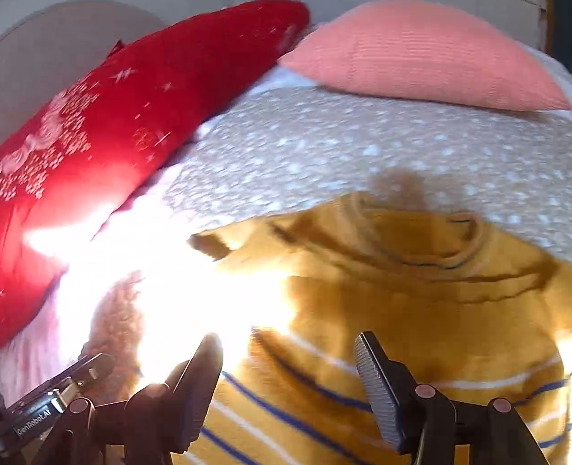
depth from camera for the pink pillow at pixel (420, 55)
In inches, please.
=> 10.7 inches
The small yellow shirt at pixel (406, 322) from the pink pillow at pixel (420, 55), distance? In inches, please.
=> 12.7 inches
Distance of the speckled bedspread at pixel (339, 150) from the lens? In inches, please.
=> 12.5 inches
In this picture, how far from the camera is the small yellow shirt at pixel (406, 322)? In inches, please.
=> 6.4 inches
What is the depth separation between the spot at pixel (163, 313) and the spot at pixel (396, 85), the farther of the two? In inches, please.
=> 3.3 inches
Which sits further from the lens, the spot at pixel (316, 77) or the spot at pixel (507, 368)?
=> the spot at pixel (316, 77)
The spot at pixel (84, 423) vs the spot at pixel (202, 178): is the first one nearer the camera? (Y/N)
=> Y
